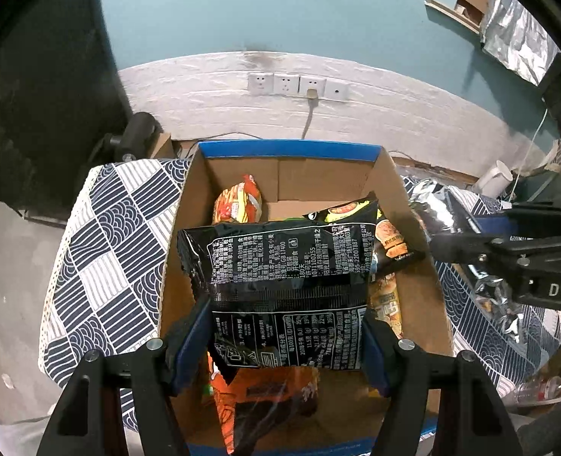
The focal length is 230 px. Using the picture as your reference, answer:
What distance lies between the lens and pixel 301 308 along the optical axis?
0.092m

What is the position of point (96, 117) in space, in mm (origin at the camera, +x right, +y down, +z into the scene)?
(-638, -392, 554)

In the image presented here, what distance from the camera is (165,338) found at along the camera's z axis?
0.075m

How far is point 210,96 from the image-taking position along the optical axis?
0.722 meters

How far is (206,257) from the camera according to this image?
0.112m

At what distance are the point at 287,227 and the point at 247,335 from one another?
5.2 cm

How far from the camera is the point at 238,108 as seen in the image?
774 mm

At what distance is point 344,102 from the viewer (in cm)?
72.2

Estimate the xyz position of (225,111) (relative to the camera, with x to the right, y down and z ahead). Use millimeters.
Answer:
(-205, -439, 785)

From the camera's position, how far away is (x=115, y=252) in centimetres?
29.0

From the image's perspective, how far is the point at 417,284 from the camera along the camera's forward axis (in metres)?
0.195

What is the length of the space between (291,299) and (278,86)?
0.787 metres

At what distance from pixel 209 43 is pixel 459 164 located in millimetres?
1179

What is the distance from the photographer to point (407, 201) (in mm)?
214

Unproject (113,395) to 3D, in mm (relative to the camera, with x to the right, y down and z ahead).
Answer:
(-60, 59, 51)

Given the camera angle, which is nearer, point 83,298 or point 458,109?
point 83,298

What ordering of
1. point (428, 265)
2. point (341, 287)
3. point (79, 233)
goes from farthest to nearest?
point (79, 233)
point (428, 265)
point (341, 287)

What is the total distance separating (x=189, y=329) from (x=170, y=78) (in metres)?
0.879

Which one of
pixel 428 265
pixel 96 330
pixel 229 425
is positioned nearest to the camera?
pixel 229 425

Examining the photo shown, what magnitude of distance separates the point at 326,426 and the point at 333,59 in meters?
0.862

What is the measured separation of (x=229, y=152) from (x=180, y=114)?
71.3 cm

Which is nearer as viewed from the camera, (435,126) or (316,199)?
(316,199)

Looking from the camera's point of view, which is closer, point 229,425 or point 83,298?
point 229,425
